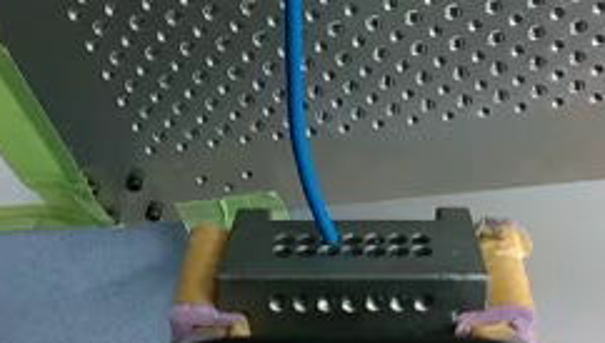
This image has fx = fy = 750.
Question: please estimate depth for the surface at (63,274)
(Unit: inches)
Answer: 22.6 in or so.

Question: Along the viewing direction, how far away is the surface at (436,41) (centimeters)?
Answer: It's 38.2 cm away.

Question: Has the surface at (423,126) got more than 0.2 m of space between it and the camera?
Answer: Yes

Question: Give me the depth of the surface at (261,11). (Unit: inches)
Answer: I'd estimate 14.9 in.

